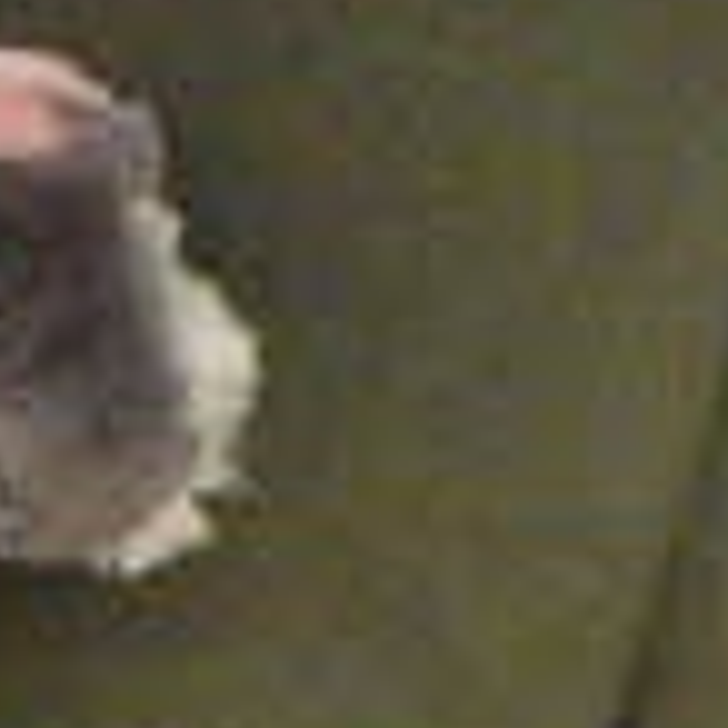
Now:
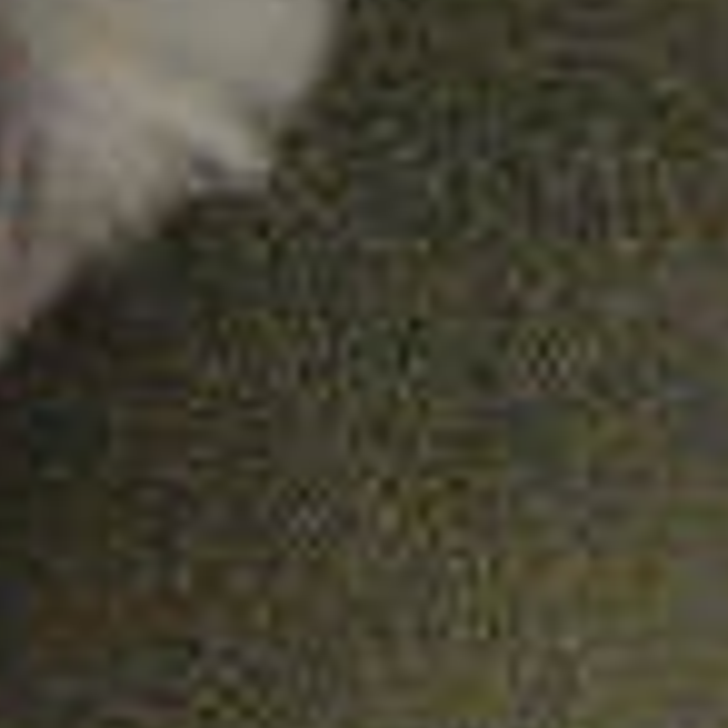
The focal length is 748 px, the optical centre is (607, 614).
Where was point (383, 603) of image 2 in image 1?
[298, 647]
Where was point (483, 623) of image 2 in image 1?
[338, 658]
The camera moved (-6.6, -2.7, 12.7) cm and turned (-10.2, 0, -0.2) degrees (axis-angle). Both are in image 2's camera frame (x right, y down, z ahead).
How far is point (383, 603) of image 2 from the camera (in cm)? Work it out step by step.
Same point in image 1: (298, 647)
Lens distortion: too large to triangulate
Depth by eye ≈ 8.2 cm
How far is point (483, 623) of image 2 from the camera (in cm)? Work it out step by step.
Same point in image 1: (338, 658)
Lens distortion: too large to triangulate
Depth by eye ≈ 8.8 cm
